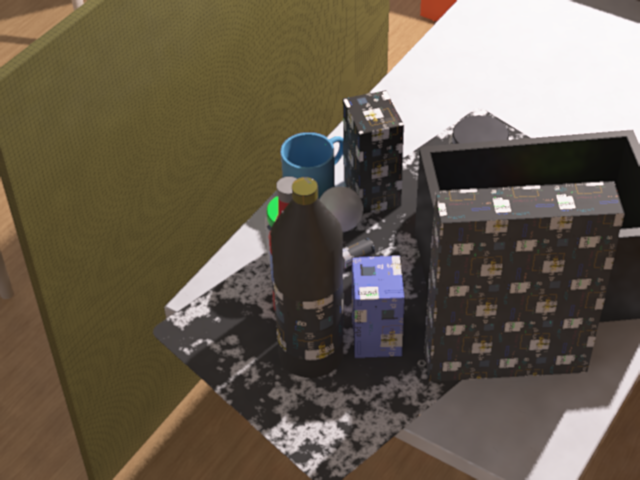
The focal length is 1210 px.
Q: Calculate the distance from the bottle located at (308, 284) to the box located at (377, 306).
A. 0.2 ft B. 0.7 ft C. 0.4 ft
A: C
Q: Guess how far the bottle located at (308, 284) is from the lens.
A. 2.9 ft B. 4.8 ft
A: B
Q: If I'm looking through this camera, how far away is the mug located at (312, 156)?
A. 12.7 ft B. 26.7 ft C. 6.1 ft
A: C
